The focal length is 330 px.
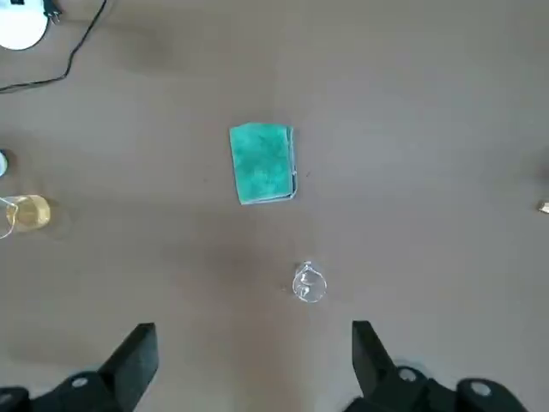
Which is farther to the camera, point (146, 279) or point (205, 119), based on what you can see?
point (146, 279)

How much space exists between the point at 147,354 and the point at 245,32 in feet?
2.051

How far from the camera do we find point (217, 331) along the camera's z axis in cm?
68.7

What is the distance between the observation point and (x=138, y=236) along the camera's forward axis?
0.680 metres

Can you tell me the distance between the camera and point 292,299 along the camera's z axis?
0.667 m

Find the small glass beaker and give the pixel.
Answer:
(310, 283)

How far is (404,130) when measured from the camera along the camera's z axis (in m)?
0.616

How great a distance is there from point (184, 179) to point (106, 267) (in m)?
0.253

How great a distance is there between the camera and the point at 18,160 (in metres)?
0.683

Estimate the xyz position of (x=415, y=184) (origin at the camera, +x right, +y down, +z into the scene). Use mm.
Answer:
(264, -44, 625)

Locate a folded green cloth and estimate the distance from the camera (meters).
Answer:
[262,164], 0.627 meters

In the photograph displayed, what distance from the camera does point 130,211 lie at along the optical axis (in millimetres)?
676

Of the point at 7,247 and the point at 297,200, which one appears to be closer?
the point at 297,200

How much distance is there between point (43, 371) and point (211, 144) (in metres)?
0.627

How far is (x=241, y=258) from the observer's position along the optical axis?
2.188ft

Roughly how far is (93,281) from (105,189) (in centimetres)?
19.8

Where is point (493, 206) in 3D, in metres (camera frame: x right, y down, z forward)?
(0.408, -0.002, 0.618)

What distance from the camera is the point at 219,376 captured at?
0.697 meters
